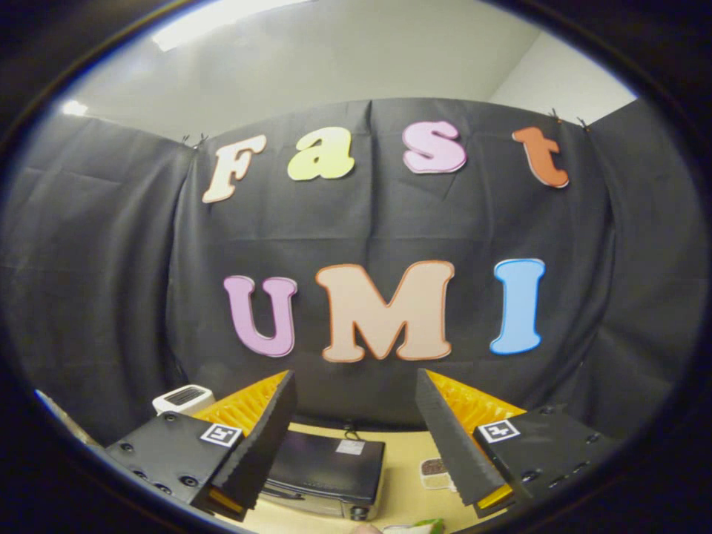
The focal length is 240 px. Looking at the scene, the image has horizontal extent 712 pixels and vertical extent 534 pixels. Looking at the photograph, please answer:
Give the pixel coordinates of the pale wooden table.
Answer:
[403, 475]

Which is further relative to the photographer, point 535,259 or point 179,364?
point 179,364

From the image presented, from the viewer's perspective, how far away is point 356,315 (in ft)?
2.12

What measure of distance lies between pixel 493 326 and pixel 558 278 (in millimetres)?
271

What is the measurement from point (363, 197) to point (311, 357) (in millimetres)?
560

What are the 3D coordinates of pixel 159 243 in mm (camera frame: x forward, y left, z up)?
(737, 787, 118)

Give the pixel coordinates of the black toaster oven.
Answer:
(325,469)

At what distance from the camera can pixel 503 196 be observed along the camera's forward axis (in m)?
0.58

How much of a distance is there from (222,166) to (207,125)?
53.0 cm

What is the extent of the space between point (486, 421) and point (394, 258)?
0.58m

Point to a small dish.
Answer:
(432, 469)

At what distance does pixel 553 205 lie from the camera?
54.0 centimetres

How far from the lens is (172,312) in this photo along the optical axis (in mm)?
747

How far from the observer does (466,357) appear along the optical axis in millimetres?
580

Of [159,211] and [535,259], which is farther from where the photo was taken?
[159,211]

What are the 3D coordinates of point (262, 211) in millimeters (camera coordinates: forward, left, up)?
(735, 305, 211)

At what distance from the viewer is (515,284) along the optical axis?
0.56 meters

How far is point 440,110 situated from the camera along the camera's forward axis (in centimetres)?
64.3

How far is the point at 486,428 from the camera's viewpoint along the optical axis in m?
0.06

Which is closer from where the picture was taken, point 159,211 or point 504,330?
point 504,330
